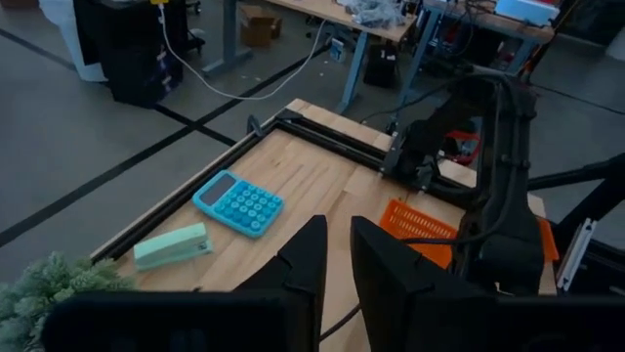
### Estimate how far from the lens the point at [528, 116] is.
It's 0.368 metres away.

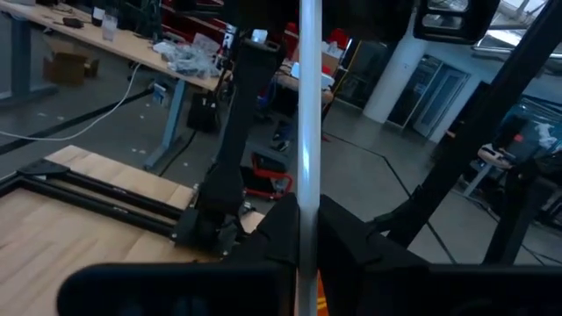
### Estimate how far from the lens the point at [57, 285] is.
It's 0.419 metres away.

